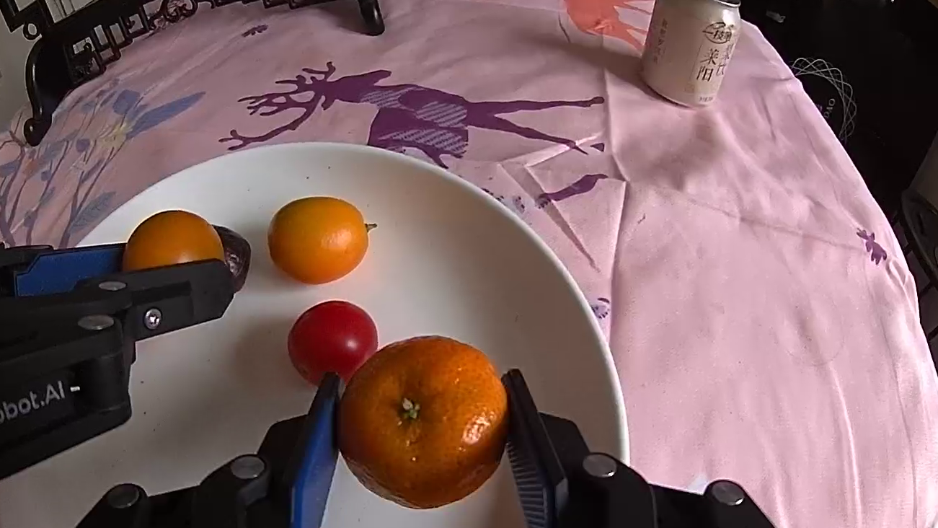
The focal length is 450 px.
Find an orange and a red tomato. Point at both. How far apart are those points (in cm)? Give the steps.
Orange: pixel (422, 429), depth ≈ 9.4 cm
Red tomato: pixel (333, 335), depth ≈ 14.3 cm
Offset across the image ≈ 3.3 cm
Depth offset = 14.3 − 9.4 = 4.9 cm
Distance = √(offset across the image² + depth offset²) = √(3.3² + 4.9²) = 5.9 cm
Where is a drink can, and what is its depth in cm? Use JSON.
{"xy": [693, 29], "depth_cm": 21.9}
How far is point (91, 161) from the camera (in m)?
0.27
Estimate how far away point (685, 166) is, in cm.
21.8
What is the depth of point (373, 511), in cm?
13.5
